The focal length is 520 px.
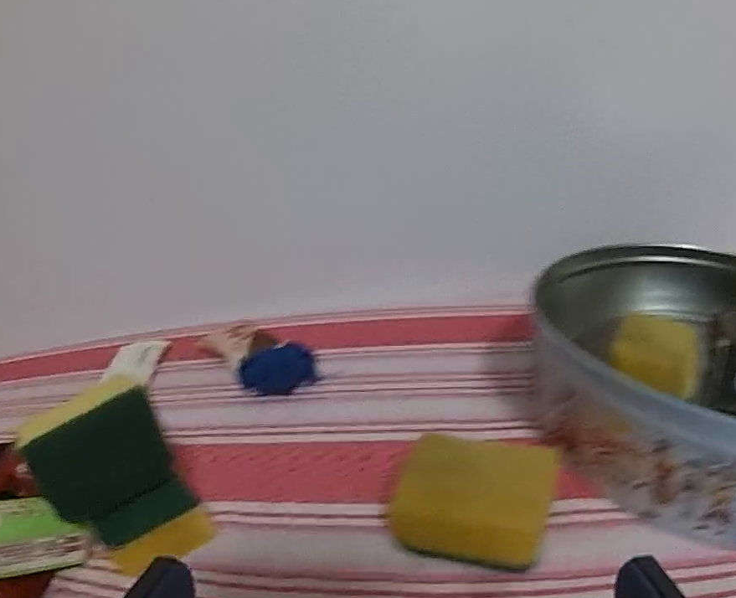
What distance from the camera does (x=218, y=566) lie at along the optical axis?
0.207 meters

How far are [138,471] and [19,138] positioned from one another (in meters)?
0.426

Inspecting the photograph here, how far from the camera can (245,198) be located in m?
0.448

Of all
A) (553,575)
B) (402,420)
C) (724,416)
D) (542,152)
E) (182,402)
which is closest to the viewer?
(724,416)

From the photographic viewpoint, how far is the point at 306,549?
21.3cm

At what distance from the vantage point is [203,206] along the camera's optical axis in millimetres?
453

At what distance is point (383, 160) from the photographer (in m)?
0.424

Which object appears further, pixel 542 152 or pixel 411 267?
pixel 411 267

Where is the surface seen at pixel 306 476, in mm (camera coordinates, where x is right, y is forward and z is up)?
(-34, 263, -94)

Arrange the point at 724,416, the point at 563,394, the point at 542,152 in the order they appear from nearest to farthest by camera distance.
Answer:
the point at 724,416, the point at 563,394, the point at 542,152

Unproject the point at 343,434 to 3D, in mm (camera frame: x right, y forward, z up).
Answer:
(-15, 296, -79)

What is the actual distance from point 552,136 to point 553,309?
16.8 centimetres

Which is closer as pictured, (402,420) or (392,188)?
(402,420)

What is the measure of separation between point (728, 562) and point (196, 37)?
51.2 centimetres

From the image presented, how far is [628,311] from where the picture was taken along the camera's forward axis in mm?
356

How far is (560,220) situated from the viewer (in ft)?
1.397

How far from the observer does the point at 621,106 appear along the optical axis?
38.0 cm

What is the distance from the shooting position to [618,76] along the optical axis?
0.371 meters

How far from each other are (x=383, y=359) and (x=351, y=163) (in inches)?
6.69

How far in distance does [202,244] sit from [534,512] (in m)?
0.387

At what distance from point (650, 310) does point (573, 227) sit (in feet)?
0.345

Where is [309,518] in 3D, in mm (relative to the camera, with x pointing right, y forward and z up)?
(-29, 232, -104)

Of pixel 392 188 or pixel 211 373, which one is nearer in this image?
pixel 211 373
